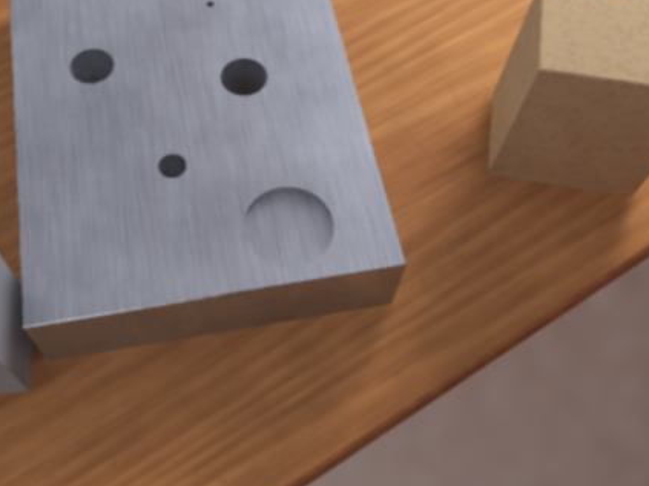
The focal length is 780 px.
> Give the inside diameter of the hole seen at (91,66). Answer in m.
0.02 m
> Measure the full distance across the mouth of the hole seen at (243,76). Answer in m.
0.02 m
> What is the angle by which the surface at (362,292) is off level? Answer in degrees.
90 degrees
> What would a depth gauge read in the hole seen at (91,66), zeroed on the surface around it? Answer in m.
0.02 m
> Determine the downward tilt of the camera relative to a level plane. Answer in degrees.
63 degrees
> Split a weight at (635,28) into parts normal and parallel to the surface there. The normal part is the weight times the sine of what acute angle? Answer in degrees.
90 degrees
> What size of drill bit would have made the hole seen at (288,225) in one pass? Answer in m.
0.04 m
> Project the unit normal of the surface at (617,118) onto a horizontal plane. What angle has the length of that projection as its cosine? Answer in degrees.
0 degrees
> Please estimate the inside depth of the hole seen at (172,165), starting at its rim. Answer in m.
0.02 m
